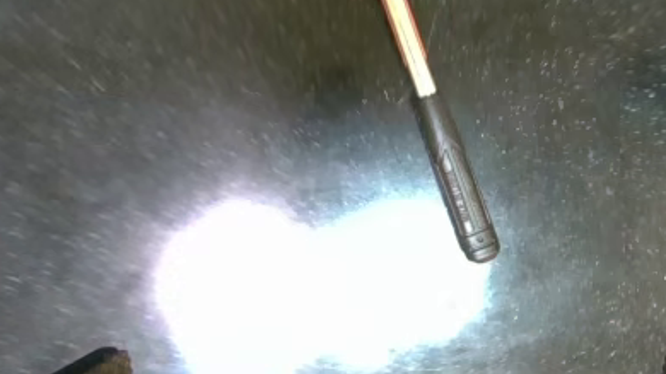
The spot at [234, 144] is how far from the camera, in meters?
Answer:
The camera is 0.264 meters from the spot at [234, 144].
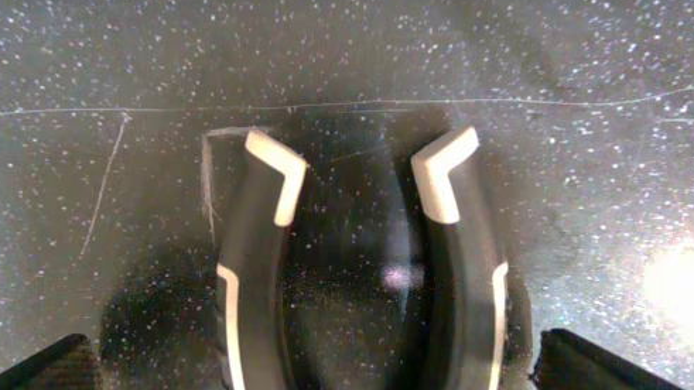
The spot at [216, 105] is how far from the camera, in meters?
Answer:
The camera is 0.093 meters from the spot at [216, 105].
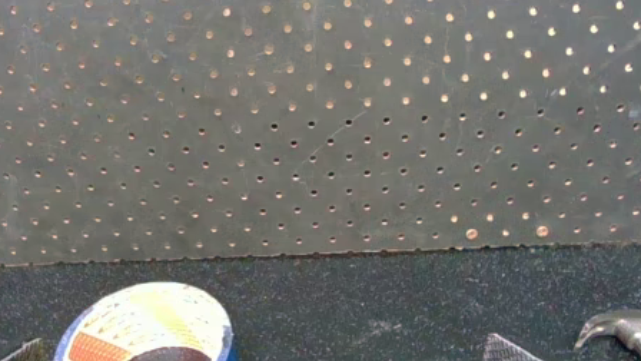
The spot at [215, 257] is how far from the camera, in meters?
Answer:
The camera is 0.372 meters from the spot at [215, 257].
